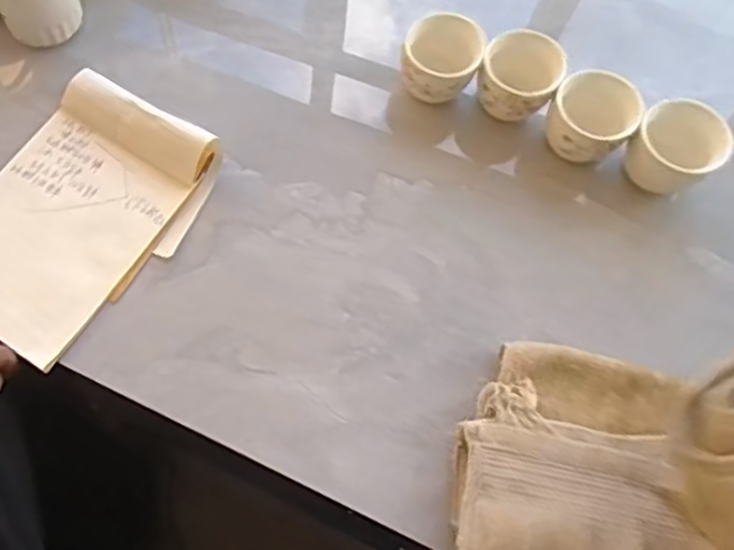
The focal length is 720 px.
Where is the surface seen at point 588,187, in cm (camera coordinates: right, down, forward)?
(16.1, -6.7, 57.4)

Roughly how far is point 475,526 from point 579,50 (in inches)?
15.57

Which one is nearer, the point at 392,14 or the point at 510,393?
the point at 510,393

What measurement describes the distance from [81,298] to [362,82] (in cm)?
27.8

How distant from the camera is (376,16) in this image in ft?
1.985

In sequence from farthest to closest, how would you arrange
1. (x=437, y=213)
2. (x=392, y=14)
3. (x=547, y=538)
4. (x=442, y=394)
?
(x=392, y=14), (x=437, y=213), (x=442, y=394), (x=547, y=538)

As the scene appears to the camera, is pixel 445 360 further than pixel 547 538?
Yes

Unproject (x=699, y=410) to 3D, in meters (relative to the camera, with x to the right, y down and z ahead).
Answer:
(0.137, 0.056, 0.340)

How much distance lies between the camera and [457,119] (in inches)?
22.72

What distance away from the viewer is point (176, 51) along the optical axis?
559 mm

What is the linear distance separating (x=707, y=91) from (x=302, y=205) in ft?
1.091

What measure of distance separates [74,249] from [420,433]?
0.270 metres

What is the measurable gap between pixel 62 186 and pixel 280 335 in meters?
0.199

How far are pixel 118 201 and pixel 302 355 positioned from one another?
17.6 centimetres

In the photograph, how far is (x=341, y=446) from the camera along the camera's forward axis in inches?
18.87

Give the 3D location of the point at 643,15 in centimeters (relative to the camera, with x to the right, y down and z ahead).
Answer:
(22.8, -22.1, 64.8)

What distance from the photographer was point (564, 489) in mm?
467

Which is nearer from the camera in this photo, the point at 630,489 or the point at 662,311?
the point at 630,489

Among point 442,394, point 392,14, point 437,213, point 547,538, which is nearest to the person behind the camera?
point 547,538

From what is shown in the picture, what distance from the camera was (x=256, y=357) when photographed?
49.0cm

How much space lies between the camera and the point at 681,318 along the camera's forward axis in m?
0.539

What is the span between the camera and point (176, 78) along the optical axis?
552 millimetres

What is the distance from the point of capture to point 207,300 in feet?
1.642
